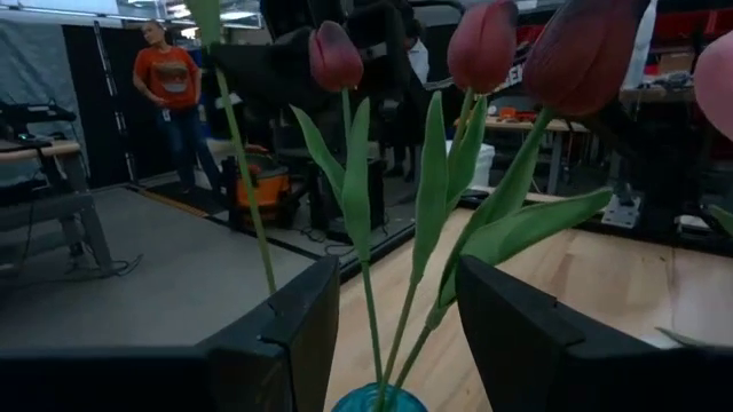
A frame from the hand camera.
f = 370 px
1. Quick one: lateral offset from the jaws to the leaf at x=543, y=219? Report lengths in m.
0.047 m to the right
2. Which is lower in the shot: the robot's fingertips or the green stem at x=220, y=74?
the robot's fingertips
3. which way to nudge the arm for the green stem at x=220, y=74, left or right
left
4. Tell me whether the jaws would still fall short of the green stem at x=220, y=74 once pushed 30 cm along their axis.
no
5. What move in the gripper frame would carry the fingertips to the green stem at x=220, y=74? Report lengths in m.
0.101 m to the left, 0.056 m up, 0.142 m forward
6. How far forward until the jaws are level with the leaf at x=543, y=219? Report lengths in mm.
17 mm
